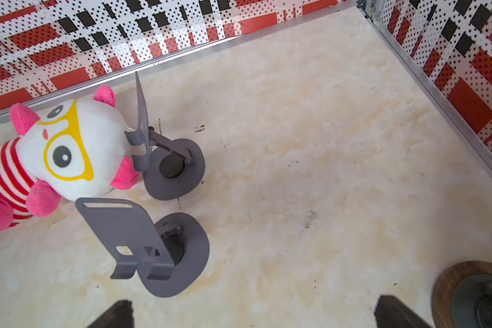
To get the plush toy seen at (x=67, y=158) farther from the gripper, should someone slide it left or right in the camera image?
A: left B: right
A
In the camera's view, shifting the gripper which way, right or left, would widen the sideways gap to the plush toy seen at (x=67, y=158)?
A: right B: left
A
